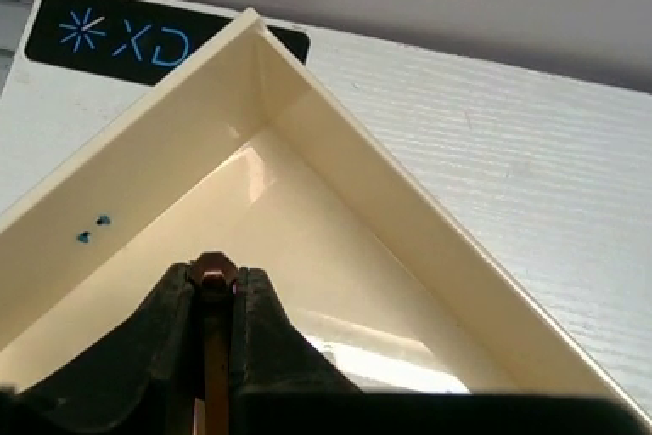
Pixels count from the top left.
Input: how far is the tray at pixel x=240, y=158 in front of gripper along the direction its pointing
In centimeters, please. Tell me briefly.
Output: About 8.8 cm.
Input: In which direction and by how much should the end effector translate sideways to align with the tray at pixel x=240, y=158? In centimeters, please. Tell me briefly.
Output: It's 0.3 cm to the right.
